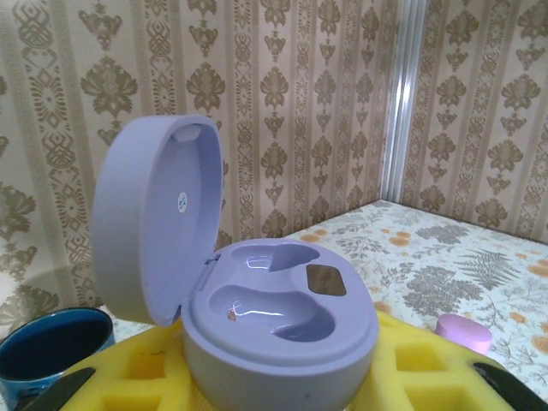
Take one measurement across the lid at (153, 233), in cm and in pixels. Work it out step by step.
Real span ≈ 3.8 cm
Opposite edges: (145, 321), (166, 115)
Span in the image = √((166 − 145)² + (321 − 115)²) = 207 px
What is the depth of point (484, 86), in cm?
74.0
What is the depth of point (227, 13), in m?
0.51
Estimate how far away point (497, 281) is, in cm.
54.2
